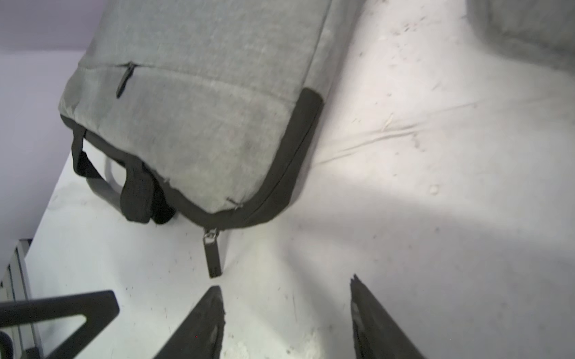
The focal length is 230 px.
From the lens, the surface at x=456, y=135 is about 101 mm away.
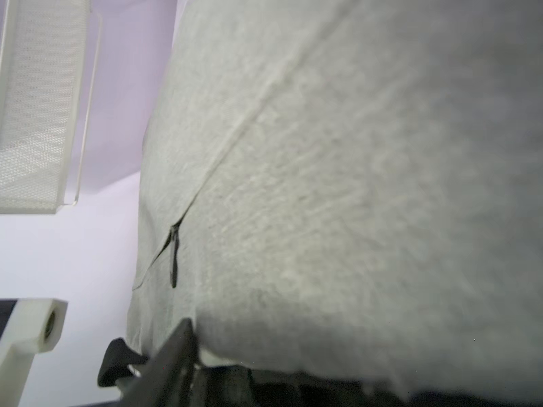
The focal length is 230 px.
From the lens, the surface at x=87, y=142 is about 387 mm away.
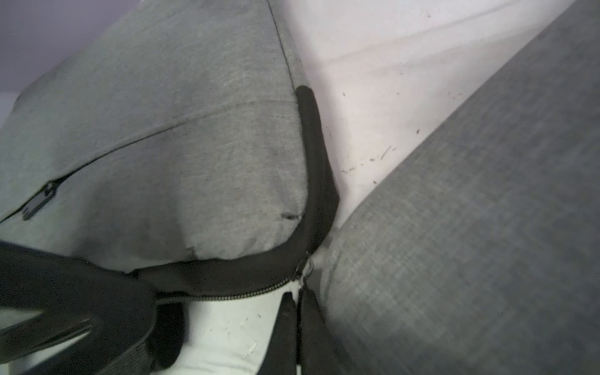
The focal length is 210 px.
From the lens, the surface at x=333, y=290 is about 93 mm away.
